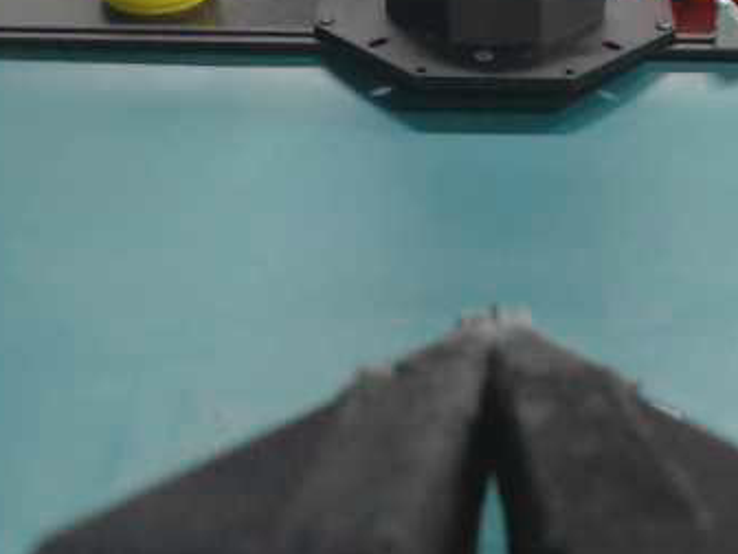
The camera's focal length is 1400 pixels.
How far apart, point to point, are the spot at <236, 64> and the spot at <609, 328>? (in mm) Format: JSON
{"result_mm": 355}

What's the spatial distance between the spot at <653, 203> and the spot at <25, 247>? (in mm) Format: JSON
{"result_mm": 310}

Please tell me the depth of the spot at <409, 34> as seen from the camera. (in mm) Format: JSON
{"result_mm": 800}

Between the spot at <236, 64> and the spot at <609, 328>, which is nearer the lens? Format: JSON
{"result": "spot at <609, 328>"}

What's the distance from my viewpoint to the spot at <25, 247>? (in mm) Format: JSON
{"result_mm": 681}

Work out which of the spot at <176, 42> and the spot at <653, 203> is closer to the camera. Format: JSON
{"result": "spot at <653, 203>"}

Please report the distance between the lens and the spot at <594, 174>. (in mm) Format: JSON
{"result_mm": 734}

